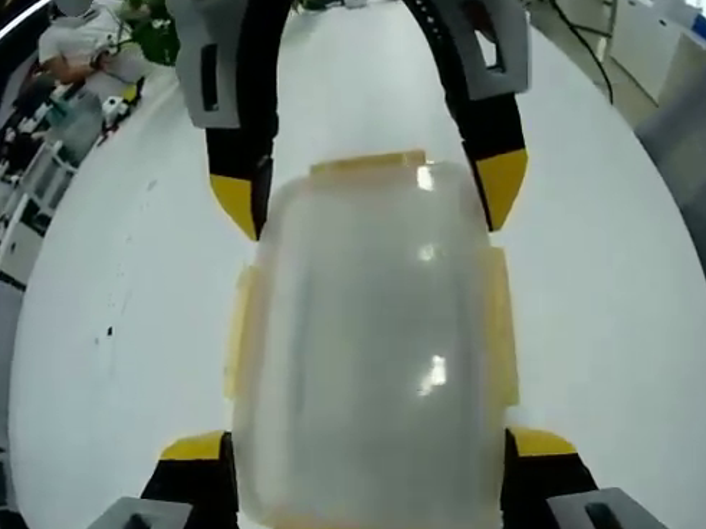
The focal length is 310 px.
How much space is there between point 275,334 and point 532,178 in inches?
8.81

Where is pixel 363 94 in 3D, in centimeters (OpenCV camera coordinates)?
(0.9, -19.6, 31.1)

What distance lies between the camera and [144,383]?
0.213 metres

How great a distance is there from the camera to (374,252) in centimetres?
17.6

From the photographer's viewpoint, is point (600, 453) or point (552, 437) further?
point (600, 453)

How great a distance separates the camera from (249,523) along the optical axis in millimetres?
142

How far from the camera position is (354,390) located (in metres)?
0.145

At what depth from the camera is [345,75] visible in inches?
13.58

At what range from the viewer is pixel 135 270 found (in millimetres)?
279

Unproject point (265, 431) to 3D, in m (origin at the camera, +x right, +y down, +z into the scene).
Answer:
(-0.048, 0.088, 0.141)

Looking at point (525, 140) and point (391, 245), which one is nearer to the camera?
point (391, 245)

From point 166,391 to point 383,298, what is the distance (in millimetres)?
197

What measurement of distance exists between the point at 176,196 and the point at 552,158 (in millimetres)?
396

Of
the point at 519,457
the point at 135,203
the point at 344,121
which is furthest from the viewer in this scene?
the point at 135,203

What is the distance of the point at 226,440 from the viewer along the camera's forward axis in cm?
9.2

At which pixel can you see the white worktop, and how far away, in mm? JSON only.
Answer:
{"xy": [619, 321], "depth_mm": 146}

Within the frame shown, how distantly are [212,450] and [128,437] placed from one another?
0.726 ft

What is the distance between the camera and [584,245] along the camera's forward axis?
0.176 meters
